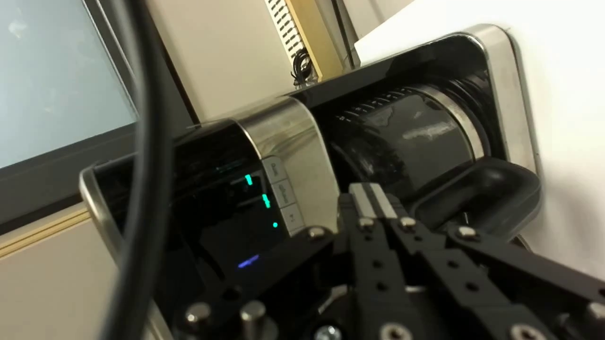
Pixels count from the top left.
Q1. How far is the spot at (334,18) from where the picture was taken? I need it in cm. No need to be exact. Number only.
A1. 62

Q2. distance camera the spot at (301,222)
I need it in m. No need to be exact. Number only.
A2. 0.20

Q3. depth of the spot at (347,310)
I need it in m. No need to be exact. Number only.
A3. 0.09

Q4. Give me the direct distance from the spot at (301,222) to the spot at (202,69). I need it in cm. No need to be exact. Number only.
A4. 47

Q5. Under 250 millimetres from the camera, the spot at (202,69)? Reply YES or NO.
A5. NO

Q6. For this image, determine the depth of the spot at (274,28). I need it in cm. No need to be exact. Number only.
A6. 65

